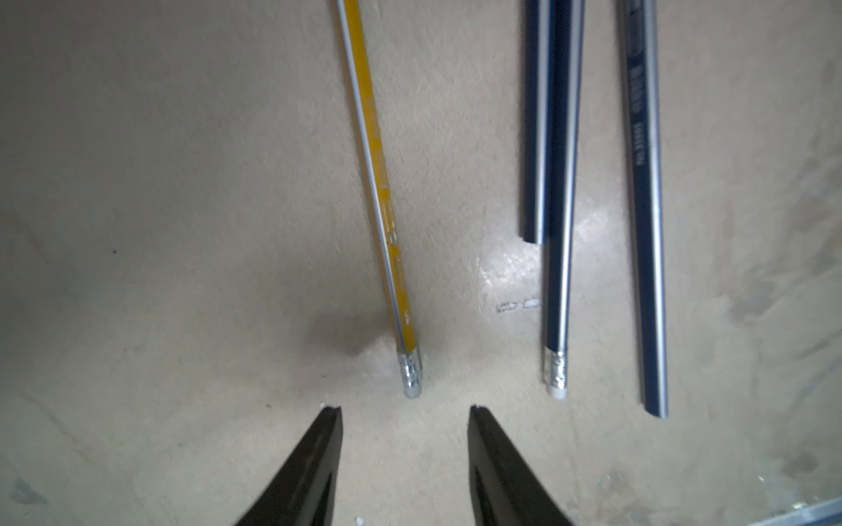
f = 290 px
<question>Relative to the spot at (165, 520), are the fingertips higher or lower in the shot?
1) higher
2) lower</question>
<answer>1</answer>
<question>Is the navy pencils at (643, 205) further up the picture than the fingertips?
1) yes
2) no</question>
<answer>1</answer>
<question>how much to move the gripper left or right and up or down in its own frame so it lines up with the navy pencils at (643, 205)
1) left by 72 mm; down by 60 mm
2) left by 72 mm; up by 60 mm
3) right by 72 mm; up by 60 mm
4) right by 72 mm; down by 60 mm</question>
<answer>3</answer>
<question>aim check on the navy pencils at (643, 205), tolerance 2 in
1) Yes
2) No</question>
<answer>2</answer>
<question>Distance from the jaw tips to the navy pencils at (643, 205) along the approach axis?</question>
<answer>26 mm.</answer>
